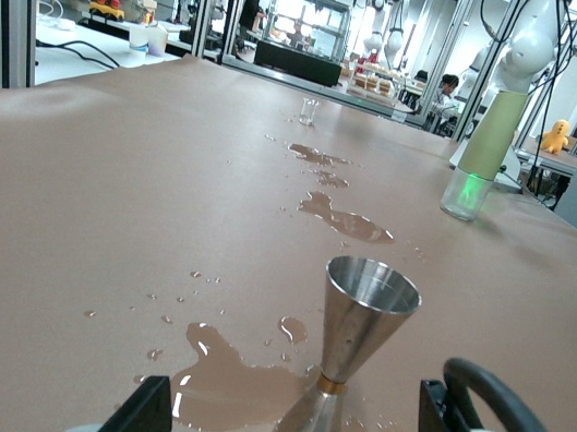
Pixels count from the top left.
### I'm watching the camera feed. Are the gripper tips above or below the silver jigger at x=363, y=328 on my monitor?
below

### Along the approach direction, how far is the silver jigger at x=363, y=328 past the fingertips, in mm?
~27 millimetres

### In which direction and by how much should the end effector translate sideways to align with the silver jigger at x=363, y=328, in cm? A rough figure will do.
3 centimetres right

